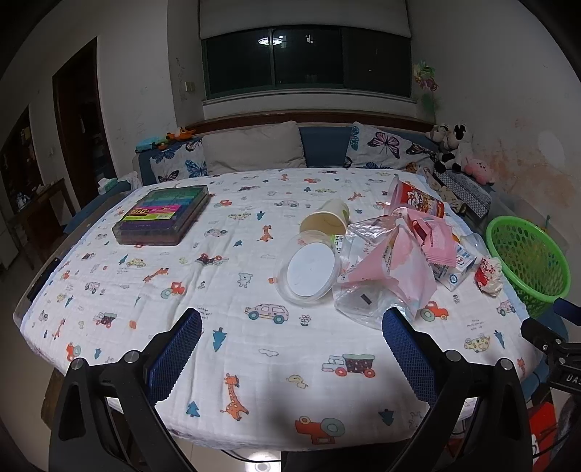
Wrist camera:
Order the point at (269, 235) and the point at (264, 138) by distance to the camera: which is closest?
Of the point at (264, 138) and the point at (269, 235), the one nearer the lens is the point at (269, 235).

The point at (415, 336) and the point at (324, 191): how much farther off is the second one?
The offset in depth of the point at (324, 191) relative to the point at (415, 336) is 0.458 m.

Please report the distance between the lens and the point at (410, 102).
Along the camera's viewing axis, the point at (410, 102) is 1.603 m out.

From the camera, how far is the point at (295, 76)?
The camera sees the point at (295, 76) at a depth of 1.662 m.

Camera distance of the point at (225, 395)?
Looking through the camera, the point at (225, 395) is about 0.183 m away.

